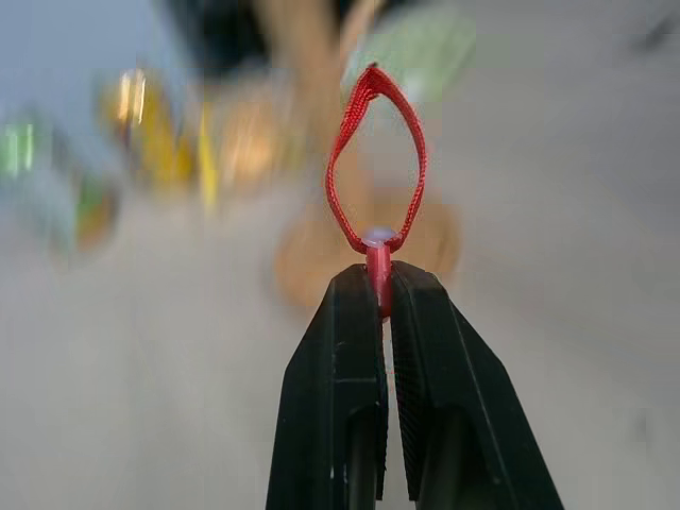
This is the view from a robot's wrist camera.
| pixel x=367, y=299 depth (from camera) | 7 centimeters |
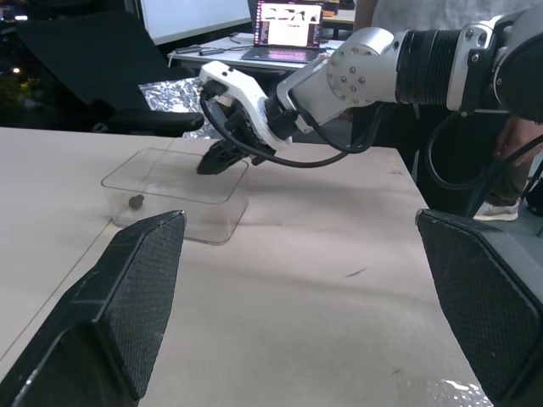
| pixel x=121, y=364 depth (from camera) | 6 centimeters |
